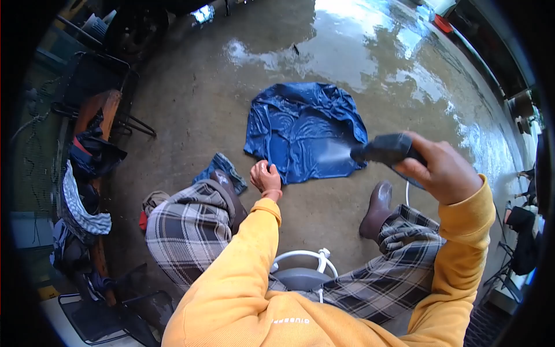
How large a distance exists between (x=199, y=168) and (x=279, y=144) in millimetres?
367

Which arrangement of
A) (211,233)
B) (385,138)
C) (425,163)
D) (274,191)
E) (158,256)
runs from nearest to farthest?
(425,163) < (385,138) < (158,256) < (211,233) < (274,191)

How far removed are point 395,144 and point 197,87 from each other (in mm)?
929

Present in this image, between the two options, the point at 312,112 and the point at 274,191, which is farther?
the point at 312,112

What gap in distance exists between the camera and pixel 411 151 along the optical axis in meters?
0.171

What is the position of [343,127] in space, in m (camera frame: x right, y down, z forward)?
(0.270, -0.197, 0.692)

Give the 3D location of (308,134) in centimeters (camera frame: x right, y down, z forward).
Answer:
(12.2, -16.5, 71.4)

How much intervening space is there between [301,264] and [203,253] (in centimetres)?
46.6

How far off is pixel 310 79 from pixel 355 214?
63.2cm

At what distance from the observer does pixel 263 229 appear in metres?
0.400

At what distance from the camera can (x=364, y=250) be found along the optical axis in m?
0.627

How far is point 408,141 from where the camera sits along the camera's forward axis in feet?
0.534

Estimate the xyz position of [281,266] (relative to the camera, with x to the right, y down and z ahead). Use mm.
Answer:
(9, 381, 665)

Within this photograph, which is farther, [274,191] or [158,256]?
[274,191]

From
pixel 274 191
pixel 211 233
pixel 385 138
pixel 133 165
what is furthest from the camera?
pixel 133 165

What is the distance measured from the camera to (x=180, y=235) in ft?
0.835

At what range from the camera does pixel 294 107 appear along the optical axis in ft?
2.382

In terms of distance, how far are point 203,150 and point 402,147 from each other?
0.751 metres

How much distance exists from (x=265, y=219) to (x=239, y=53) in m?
0.879

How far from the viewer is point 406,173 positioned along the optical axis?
0.569 ft

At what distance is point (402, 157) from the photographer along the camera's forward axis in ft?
0.557

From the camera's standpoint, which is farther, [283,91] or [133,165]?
[133,165]

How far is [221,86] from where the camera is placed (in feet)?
2.499
